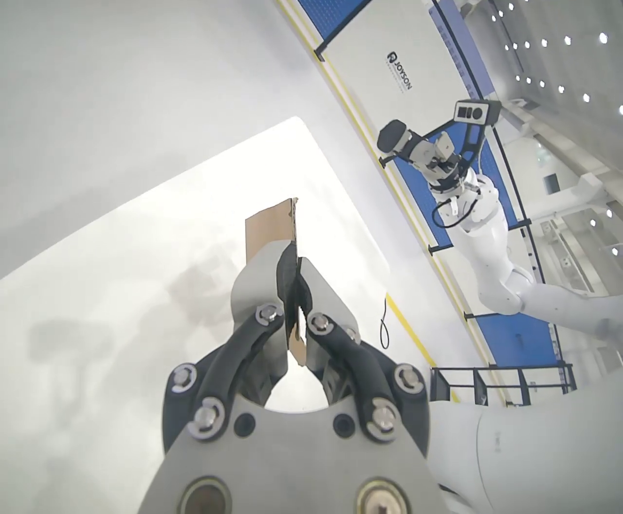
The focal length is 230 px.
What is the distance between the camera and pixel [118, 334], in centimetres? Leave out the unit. 24.3
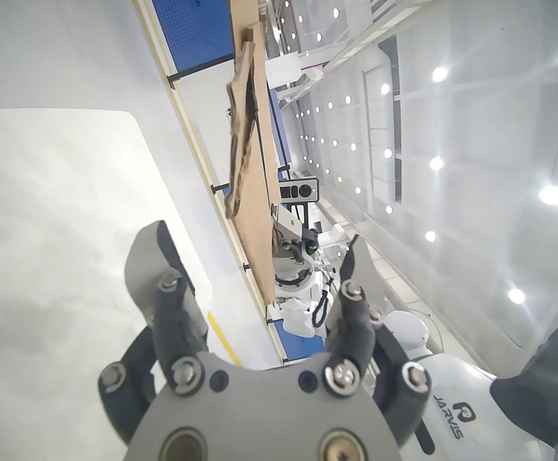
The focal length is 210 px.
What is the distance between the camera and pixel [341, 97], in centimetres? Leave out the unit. 619.5
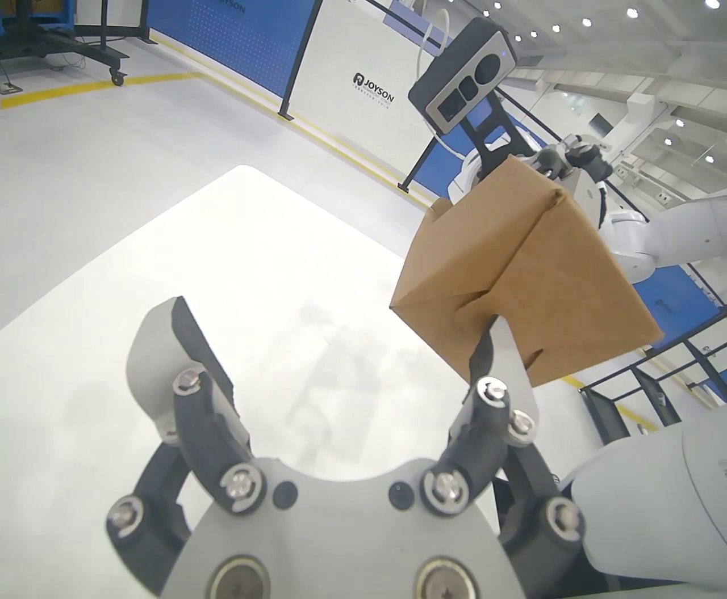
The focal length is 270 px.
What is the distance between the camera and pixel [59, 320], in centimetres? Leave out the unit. 24.2
